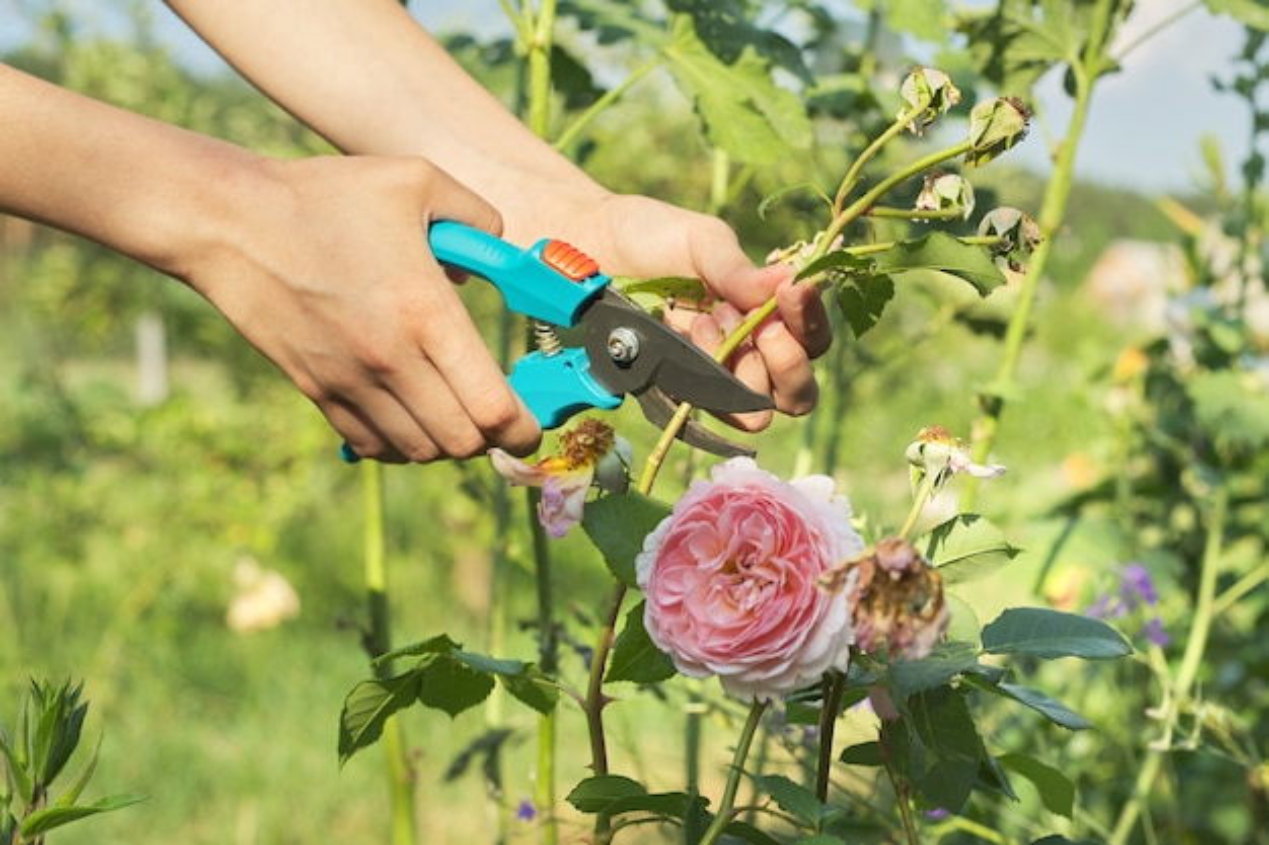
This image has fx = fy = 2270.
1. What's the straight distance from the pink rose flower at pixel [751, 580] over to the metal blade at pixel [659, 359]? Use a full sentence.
Measured in 3D, the distance from the pink rose flower at pixel [751, 580] to the metal blade at pixel [659, 359] is 0.13 m.
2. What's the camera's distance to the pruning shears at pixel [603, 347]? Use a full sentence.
Seen from the camera, the pruning shears at pixel [603, 347] lies at a depth of 0.82 m.
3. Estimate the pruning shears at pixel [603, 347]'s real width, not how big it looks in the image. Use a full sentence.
Edge to edge, the pruning shears at pixel [603, 347] spans 0.05 m.
